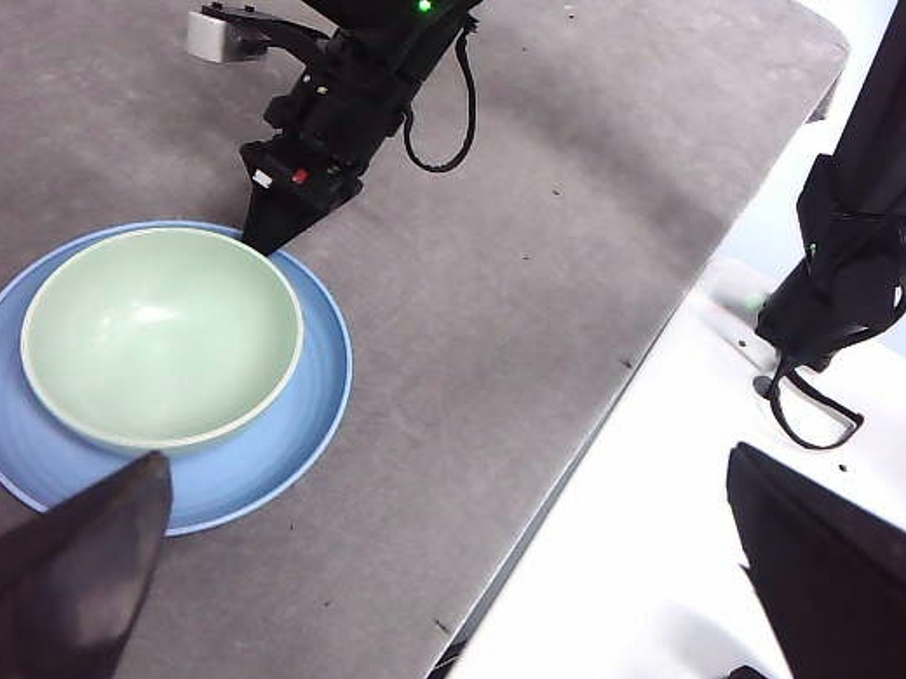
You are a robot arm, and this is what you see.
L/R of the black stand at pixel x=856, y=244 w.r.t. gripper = right
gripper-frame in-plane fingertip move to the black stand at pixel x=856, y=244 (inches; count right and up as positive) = 9.6, -3.1
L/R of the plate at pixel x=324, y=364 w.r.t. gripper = left
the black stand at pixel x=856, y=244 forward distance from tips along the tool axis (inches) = 14.0
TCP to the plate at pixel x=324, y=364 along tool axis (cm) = 31.8
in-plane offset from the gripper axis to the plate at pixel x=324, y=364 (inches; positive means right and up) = -3.0, -5.6
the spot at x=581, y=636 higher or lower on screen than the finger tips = lower
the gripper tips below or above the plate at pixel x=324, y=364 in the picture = below
